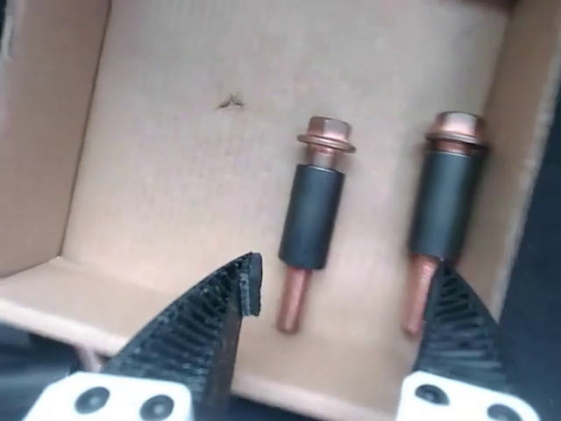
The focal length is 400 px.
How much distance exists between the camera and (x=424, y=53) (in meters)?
0.17

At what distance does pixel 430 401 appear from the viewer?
77 mm

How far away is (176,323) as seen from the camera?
98 mm

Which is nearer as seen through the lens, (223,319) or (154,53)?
(223,319)

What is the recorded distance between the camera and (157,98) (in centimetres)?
18.4

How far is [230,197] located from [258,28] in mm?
75

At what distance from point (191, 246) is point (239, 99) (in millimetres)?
70

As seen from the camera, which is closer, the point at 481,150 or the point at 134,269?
the point at 481,150

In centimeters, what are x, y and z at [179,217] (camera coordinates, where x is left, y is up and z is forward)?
(4.5, -0.6, 18.5)

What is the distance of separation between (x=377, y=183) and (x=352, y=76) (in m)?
0.05

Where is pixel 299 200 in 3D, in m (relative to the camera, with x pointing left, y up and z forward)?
(-0.009, 0.002, 0.164)

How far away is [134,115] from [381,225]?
12.3 cm

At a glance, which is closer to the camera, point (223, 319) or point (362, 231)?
point (223, 319)

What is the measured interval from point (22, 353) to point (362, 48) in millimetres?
210

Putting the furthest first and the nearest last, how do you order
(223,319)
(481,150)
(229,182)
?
1. (229,182)
2. (481,150)
3. (223,319)

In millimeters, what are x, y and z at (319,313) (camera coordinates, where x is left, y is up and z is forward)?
(-19, -48, 177)

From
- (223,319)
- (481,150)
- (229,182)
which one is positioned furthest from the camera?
(229,182)

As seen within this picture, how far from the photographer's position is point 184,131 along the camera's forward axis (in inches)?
7.20

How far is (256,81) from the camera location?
177mm

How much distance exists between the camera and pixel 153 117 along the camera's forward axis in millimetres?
185

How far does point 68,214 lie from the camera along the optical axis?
0.20 meters

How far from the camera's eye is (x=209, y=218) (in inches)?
7.21

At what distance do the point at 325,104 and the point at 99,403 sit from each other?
0.450ft
